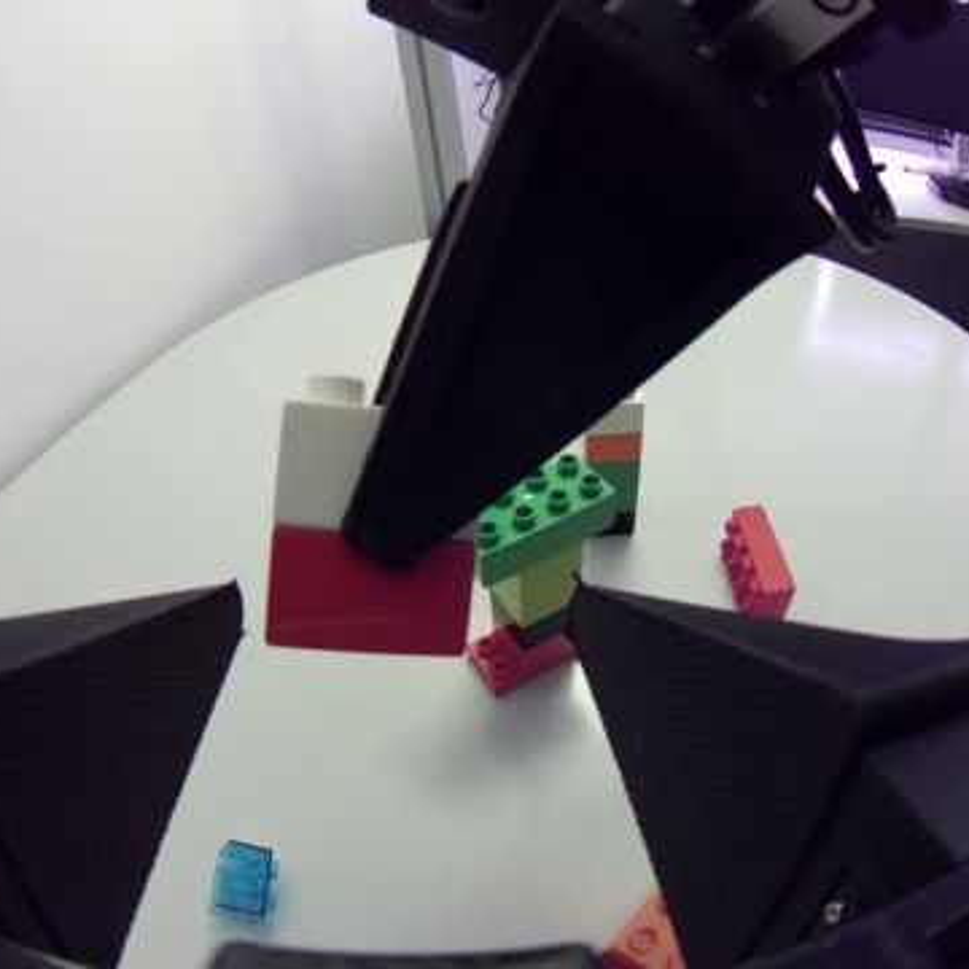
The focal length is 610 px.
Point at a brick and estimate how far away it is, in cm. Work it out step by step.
Location: (362, 606)
Edge pixels: (270, 584), (469, 599)
Size in the image = √((469 - 270)² + (599 - 584)²) = 200 px
Real size ≈ 3.1 cm
Distance = focal length · real size / size in the image = 610 · 3.1 / 200 = 9.5 cm
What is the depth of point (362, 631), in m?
0.091
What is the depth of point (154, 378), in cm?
63.8
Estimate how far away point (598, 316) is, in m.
0.082
